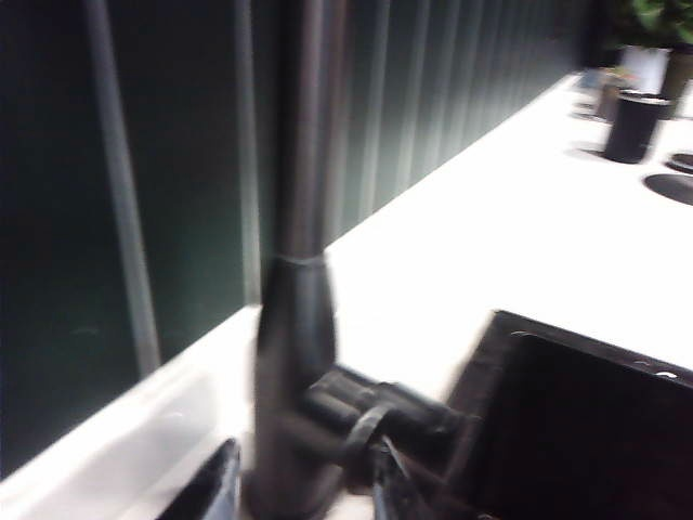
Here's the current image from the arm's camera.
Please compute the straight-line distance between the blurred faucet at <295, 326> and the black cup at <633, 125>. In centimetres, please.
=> 88.2 centimetres
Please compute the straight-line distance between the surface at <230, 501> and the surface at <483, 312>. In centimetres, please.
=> 36.2 centimetres
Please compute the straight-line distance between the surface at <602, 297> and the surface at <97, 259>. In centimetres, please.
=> 42.4 centimetres
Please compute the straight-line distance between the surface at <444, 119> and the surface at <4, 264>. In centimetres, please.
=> 46.3 centimetres
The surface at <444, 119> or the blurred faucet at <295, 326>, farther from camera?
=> The surface at <444, 119>
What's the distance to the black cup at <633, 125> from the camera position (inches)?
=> 33.9 inches
